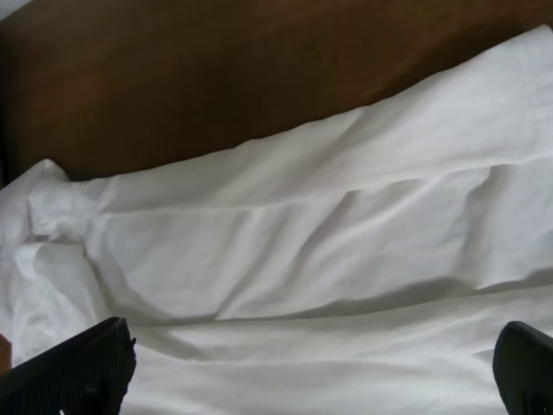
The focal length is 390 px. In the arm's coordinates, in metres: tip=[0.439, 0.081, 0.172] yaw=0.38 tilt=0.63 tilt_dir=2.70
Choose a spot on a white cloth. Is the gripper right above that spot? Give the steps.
White cloth: pixel (319, 260)
Spot straight below the gripper: (436, 255)
Offset right in the picture: about -0.085 m
Offset up in the picture: about -0.009 m
Picture right, in the arm's axes = (cos(yaw), sin(yaw)) = (cos(0.38), sin(0.38)) = (0.929, 0.371)
Picture up, in the arm's axes = (-sin(yaw), cos(yaw)) = (-0.371, 0.929)
Move = offset right * picture right + offset up * picture up = -0.085 * (0.929, 0.371) + (-0.009) * (-0.371, 0.929) = (-0.076, -0.040) m
Goal = tip + move = (0.439, 0.081) + (-0.076, -0.040) = (0.363, 0.041) m
Distance to move = sqrt((-0.076)^2 + (-0.040)^2) = 0.086 m
Lined up (within 0.02 m)? 0.086 >= 0.02, so no
